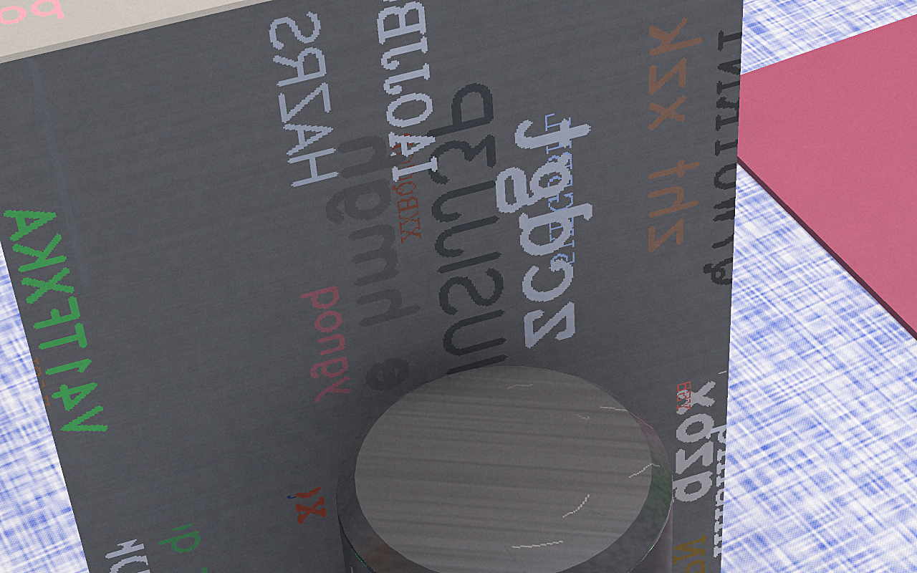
How much distance separates the camera from the spot at 106,516?
Answer:
That's 0.428 meters.
What's the distance from my viewpoint to the spot at 193,367?
Answer:
0.410 meters, roughly.
How far does the camera sit from the spot at 519,515?
Answer:
Approximately 0.385 meters.
Quick one: depth of the spot at 133,561?
Answer:
Somewhere near 0.438 meters.
If I'm looking through this camera, how far away is the spot at 645,497?
Answer:
Looks like 0.386 meters.
